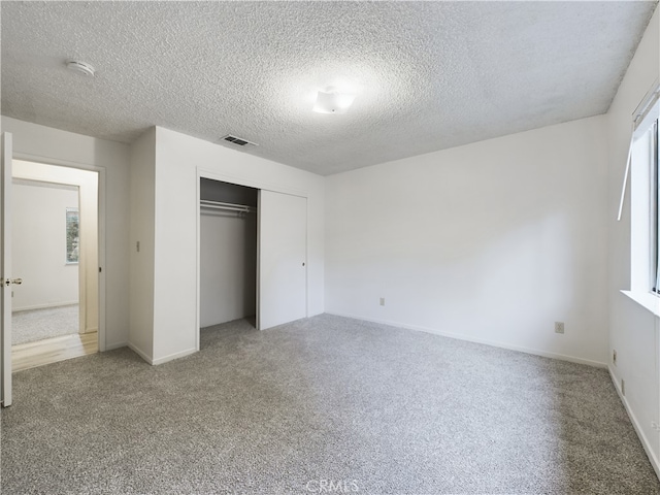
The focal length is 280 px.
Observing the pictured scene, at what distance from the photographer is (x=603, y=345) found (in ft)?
8.63

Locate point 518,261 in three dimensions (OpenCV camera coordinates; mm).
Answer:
(2042, 151, 3047)

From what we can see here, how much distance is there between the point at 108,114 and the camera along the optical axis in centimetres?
253

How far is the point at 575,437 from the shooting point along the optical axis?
1.67m

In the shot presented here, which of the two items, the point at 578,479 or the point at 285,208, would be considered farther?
the point at 285,208

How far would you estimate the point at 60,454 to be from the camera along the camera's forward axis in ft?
5.04

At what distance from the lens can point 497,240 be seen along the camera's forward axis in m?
3.18

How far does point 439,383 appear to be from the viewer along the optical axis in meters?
2.37

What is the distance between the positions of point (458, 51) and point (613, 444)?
247 cm

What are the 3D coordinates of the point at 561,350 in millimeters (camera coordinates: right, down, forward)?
(2322, 1029, 2816)

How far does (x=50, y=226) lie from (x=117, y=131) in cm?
358

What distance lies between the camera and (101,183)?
3.13 metres

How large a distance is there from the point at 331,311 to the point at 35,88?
4.12 metres

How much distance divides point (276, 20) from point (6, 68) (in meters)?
1.88

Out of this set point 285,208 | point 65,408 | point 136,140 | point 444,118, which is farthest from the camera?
point 285,208

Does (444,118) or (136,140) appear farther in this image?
(136,140)

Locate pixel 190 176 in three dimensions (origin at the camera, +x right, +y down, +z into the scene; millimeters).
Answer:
(-1517, -767, 3049)

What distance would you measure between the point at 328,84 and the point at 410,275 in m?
2.64

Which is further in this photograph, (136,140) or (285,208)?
(285,208)

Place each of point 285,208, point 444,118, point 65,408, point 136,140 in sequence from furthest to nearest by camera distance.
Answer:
1. point 285,208
2. point 136,140
3. point 444,118
4. point 65,408

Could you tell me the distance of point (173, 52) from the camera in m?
1.73

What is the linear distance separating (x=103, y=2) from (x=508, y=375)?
372cm

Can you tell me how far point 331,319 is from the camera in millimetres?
4391
